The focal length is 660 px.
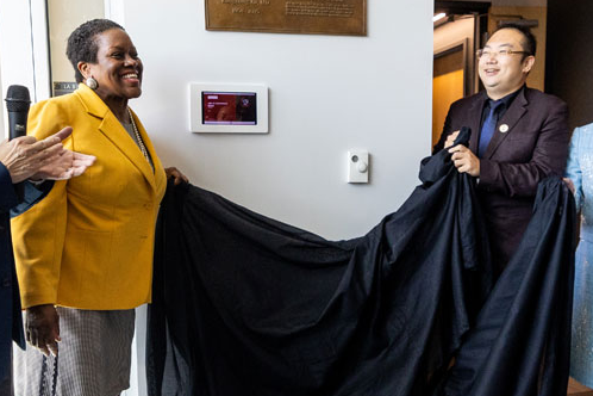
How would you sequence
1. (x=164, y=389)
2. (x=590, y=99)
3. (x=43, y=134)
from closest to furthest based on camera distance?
(x=43, y=134) < (x=164, y=389) < (x=590, y=99)

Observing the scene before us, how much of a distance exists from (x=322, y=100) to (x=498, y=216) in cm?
76

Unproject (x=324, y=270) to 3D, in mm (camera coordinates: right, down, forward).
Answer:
(97, 247, 2230)

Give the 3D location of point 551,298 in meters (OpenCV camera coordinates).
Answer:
(0.81, 0.32, 2.03)

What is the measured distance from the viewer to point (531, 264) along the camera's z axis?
81.0 inches

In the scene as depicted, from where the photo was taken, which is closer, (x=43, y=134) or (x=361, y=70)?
(x=43, y=134)

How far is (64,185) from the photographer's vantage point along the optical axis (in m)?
1.73

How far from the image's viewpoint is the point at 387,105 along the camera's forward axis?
8.19ft

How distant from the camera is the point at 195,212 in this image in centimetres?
217

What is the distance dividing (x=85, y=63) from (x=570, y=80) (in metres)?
4.26

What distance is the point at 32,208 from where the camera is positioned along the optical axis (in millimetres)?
1647

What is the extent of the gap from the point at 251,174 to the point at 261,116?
21 centimetres

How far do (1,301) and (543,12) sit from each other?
5077 mm

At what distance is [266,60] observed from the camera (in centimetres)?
239

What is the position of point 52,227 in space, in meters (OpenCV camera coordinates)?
(-0.61, 0.08, 1.68)

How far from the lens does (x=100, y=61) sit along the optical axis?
187 cm

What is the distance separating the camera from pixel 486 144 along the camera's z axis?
234 cm

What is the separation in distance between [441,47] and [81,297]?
5171mm

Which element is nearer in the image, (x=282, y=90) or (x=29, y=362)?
(x=29, y=362)

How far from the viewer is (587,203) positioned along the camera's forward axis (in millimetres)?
2328

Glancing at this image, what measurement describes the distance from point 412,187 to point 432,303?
550 mm

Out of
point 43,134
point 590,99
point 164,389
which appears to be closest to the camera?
point 43,134
